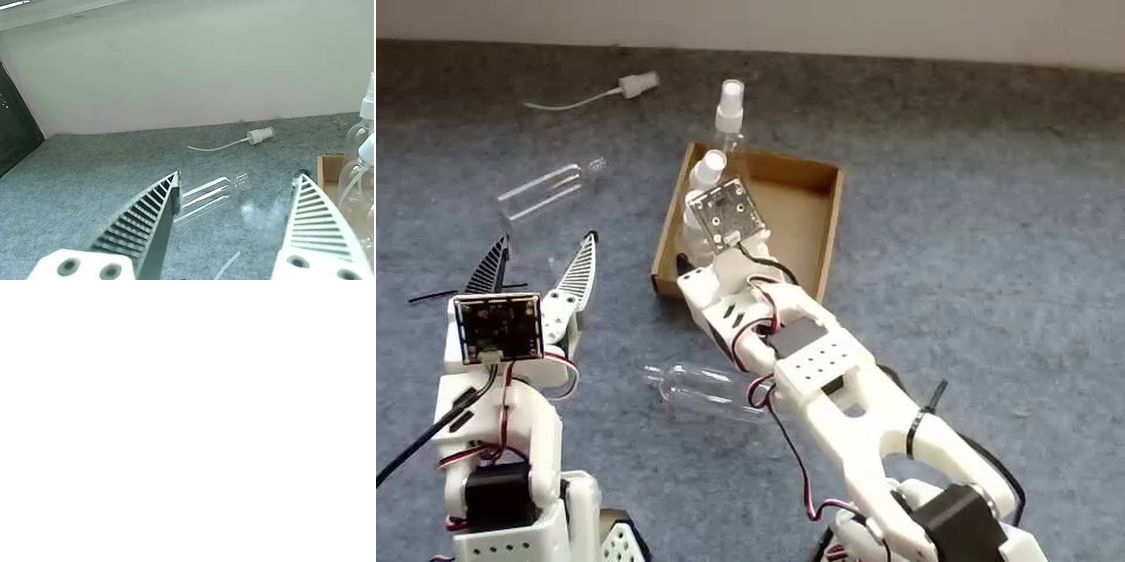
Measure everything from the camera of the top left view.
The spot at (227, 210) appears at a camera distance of 32.6 cm.
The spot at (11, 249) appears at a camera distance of 34.7 cm.
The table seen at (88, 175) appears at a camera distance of 45.1 cm.
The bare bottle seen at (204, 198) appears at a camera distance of 35.1 cm.
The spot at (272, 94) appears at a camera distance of 45.9 cm.
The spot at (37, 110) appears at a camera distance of 57.5 cm.
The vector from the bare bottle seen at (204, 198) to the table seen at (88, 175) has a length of 21.6 cm.
